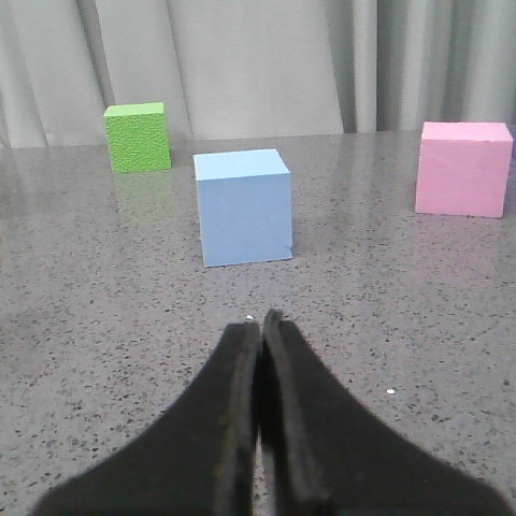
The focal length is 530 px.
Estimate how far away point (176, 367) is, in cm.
25.2
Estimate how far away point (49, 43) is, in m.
0.62
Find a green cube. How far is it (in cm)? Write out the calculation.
Pixel: (137, 137)
Edge pixels: (107, 141), (168, 134)
Span in pixels = √((168 - 107)² + (141 - 134)²) = 61 px
Actual span ≈ 6.2 cm
Depth = focal length × actual span / span in pixels = 530 × 6.2 / 61 = 53.9 cm
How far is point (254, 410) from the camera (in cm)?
9.7
